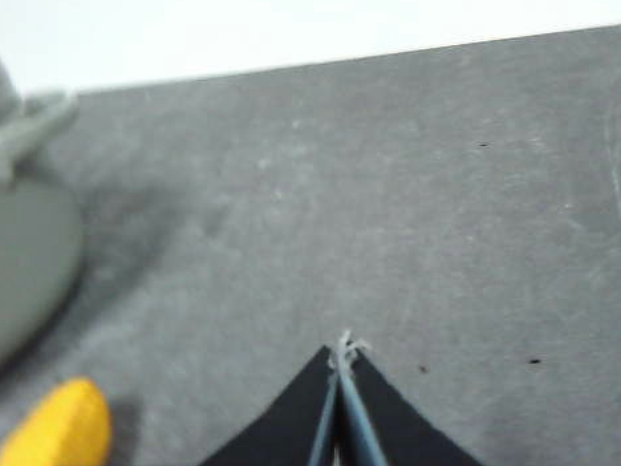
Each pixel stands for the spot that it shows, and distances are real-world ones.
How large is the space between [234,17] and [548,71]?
0.372 m

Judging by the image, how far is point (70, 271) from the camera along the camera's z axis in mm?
364

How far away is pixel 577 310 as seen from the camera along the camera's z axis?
0.979 feet

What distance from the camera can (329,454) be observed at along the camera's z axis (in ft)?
0.362

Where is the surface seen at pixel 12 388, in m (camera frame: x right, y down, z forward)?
(-0.160, 0.084, 0.331)

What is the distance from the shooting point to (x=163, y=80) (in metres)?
0.783

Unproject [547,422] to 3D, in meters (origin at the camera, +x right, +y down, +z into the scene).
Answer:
(0.100, 0.080, 0.246)

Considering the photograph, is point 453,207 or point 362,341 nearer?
point 362,341

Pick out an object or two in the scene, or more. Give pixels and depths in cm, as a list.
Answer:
- corn (36,450): 24.5 cm

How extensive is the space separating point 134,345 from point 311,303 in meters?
0.102

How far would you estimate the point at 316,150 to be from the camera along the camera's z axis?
0.523m

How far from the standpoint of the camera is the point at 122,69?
2.559 ft

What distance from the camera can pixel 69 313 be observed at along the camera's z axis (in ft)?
1.245

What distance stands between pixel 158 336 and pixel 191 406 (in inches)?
2.51

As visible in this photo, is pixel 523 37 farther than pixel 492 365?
Yes

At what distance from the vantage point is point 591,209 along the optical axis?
37.1 cm

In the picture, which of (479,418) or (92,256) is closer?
(479,418)
